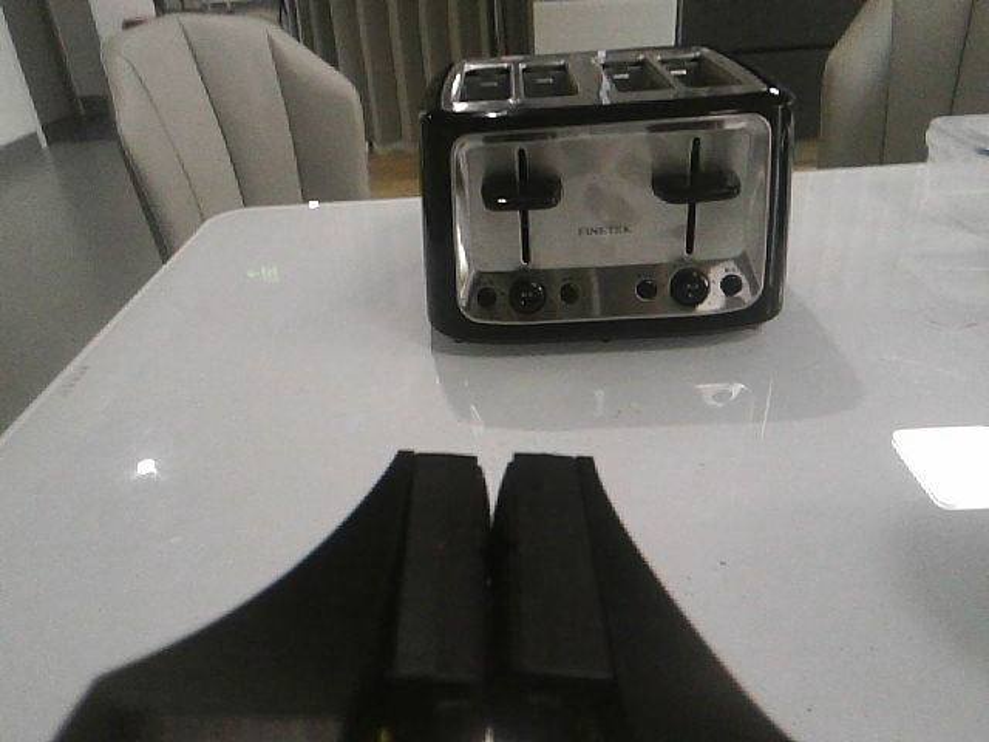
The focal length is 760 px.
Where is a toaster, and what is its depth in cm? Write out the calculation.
Pixel: (606, 189)
Opposite edges: (421, 199), (789, 187)
Size in pixels = √((789 - 421)² + (199 - 187)²) = 368 px
True size ≈ 25.0 cm
Depth = focal length × true size / size in pixels = 760 × 25.0 / 368 = 51.6 cm
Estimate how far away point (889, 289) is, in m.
0.625
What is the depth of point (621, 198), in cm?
51.8
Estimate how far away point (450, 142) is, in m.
0.504
